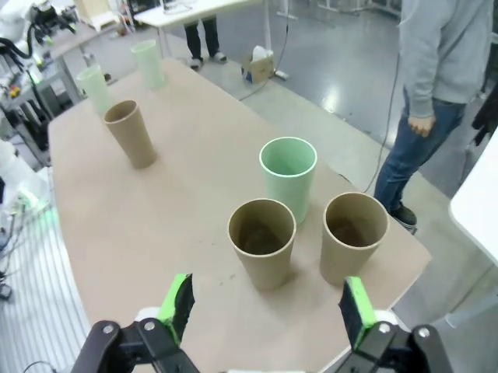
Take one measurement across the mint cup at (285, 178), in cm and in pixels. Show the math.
Physical span ≈ 7.5 cm
Edge pixels: (263, 174), (311, 183)
Apparent span = sqrt((311 - 263)^2 + (183 - 174)^2) = 49 px
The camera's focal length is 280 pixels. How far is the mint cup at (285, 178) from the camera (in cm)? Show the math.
Distance = focal length * physical span / apparent span = 280 * 7.5 / 49 = 42.9 cm
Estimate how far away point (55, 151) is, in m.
0.80
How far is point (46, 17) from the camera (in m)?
0.61
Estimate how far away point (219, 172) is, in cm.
63.7
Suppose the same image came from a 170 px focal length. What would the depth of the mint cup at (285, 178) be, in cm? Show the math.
Distance = focal length * physical span / apparent span = 170 * 7.5 / 49 = 26.0 cm
